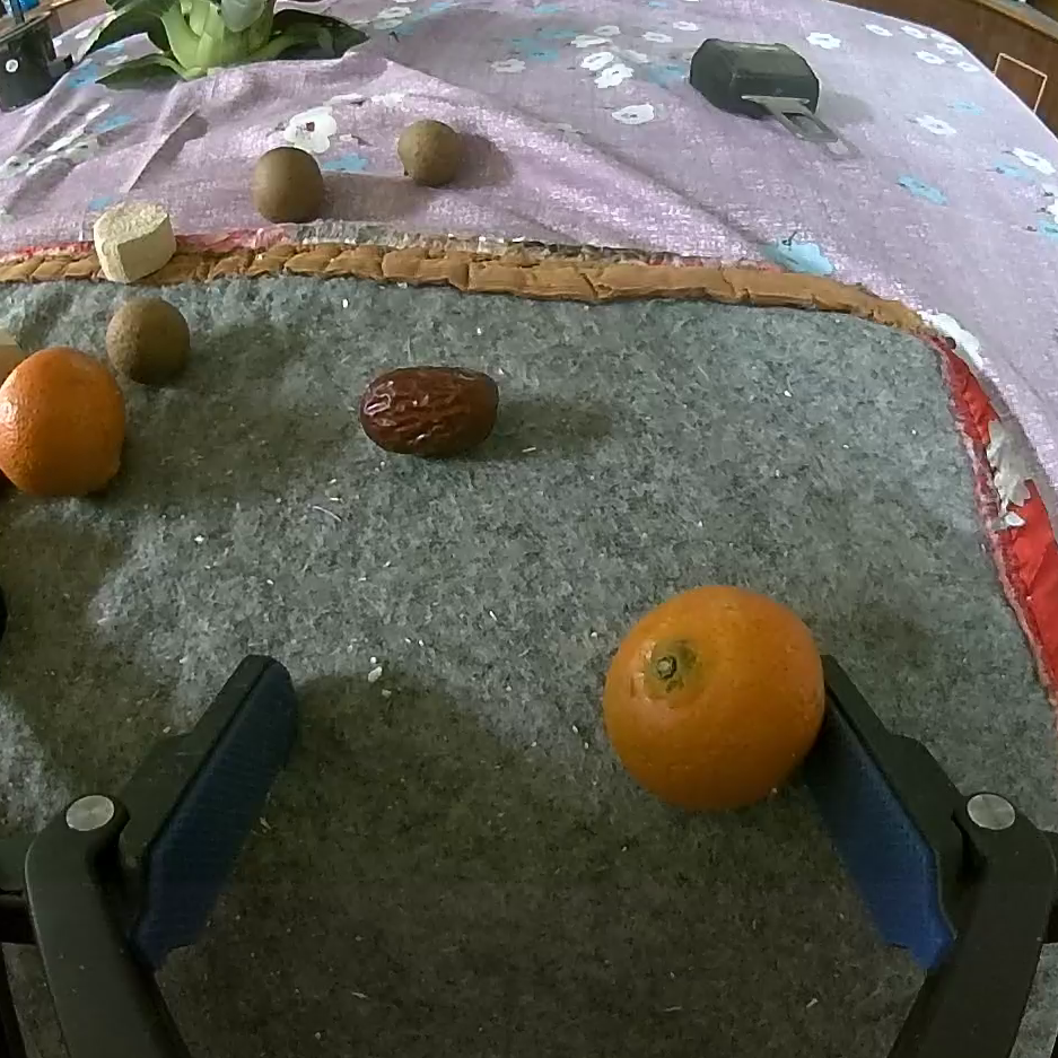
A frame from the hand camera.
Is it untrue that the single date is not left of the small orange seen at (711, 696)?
Yes

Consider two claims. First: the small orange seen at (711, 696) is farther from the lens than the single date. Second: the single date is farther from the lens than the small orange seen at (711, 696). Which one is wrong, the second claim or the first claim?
The first claim

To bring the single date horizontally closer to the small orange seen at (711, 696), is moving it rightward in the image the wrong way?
No

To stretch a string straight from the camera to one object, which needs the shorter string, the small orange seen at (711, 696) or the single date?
The small orange

